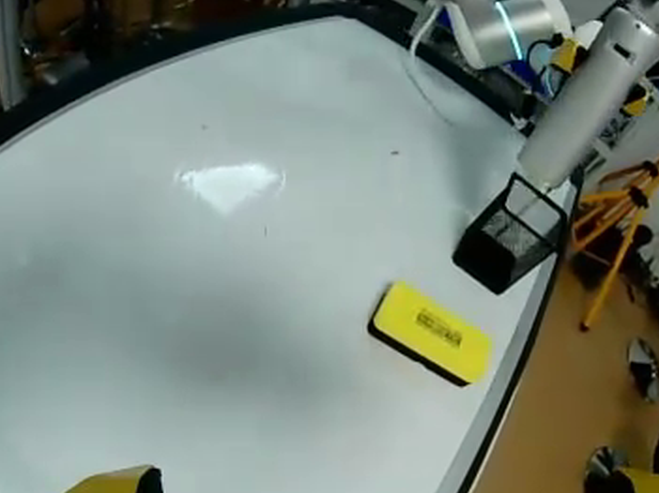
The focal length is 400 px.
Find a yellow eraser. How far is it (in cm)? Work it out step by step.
Position in the image: (410, 323)
Edges: (379, 303), (485, 367)
Size in the image = sqrt((485 - 379)^2 + (367 - 303)^2) = 124 px
True size: about 11.1 cm
Distance = focal length * true size / size in the image = 400 * 11.1 / 124 = 35.8 cm
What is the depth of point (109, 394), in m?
0.230
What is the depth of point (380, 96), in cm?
53.7
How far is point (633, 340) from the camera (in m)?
1.917
